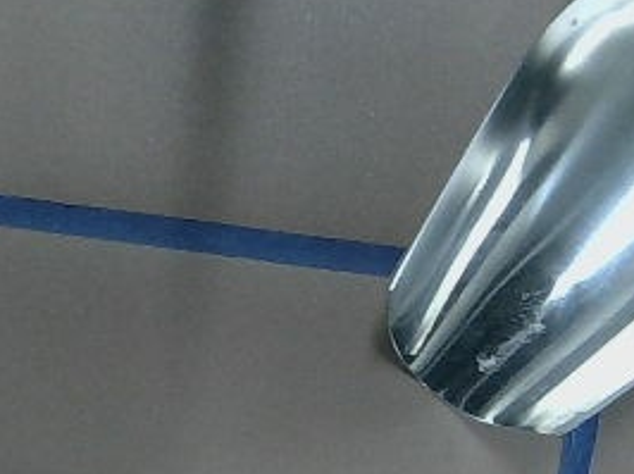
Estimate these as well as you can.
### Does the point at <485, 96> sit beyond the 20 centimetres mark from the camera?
Yes.

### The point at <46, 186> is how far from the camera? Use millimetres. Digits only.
348

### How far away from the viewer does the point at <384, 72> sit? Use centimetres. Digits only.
36.2

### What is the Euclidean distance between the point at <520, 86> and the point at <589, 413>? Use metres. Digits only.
0.100

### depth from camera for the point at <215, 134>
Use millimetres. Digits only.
355

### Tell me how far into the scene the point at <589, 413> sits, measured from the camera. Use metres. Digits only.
0.342

